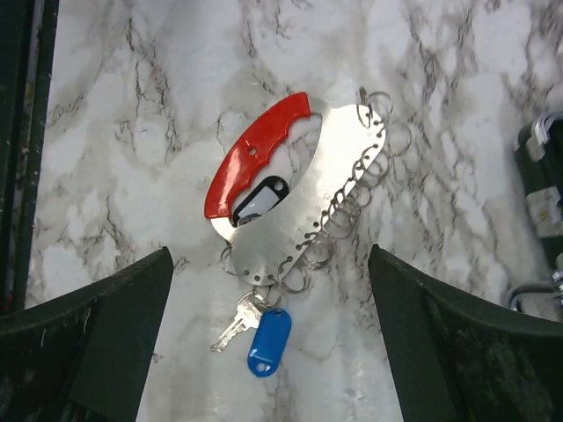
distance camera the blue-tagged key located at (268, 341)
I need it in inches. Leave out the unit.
9.4
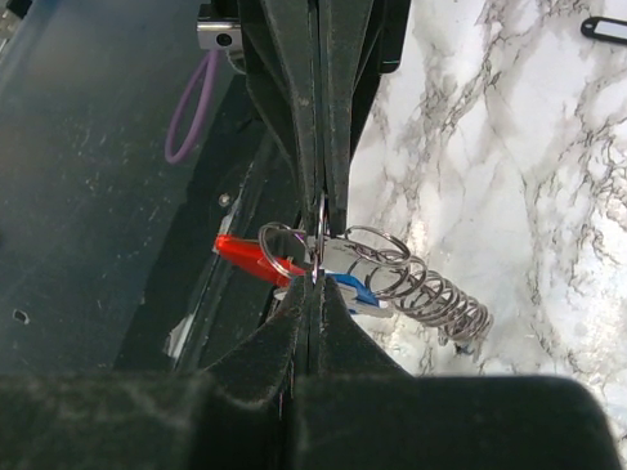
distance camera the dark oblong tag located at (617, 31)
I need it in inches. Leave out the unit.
15.1
